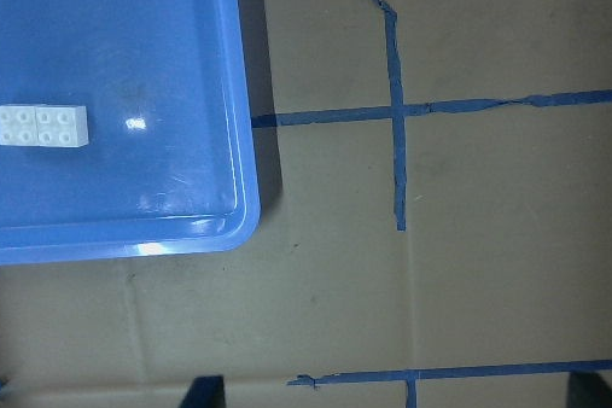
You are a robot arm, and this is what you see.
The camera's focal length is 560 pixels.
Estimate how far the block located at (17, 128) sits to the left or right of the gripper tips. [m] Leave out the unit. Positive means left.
0.281
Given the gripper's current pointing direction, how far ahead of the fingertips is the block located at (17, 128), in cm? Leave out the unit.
29.8
